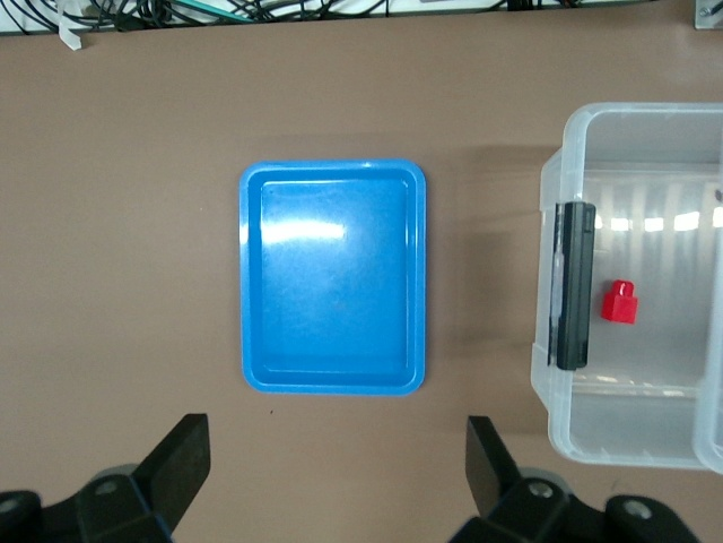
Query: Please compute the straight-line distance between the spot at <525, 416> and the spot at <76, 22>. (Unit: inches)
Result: 34.8 inches
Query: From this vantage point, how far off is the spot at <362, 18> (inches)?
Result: 24.8 inches
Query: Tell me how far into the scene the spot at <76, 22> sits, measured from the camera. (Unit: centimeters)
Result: 64.7 centimeters
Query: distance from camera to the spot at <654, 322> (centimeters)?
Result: 61.9 centimeters
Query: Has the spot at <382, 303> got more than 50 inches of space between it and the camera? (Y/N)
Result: N
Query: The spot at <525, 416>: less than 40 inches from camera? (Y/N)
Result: Y
